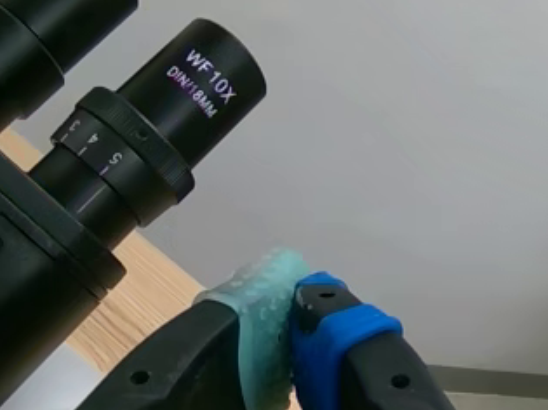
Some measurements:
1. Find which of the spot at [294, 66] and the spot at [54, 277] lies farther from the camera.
spot at [294, 66]
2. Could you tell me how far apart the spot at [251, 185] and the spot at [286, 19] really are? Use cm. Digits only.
29.3
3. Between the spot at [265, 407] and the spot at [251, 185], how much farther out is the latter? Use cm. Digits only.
106.9
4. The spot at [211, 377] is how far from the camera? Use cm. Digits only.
9.8
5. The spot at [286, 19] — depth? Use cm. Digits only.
101.1
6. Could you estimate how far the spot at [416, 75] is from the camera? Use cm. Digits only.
105.9
